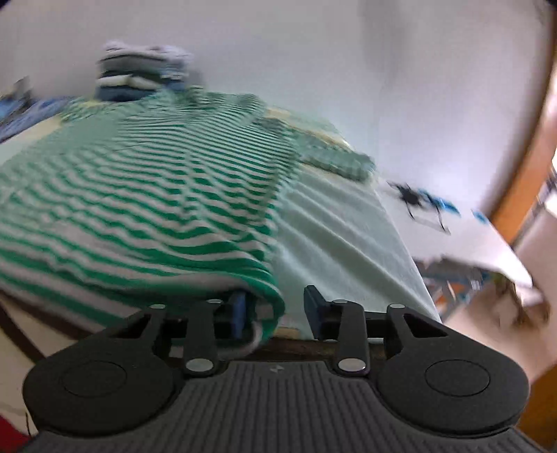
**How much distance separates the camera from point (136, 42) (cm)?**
62.0cm, roughly.

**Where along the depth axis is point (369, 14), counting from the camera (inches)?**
Around 22.5in.

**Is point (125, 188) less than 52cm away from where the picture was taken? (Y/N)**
Y

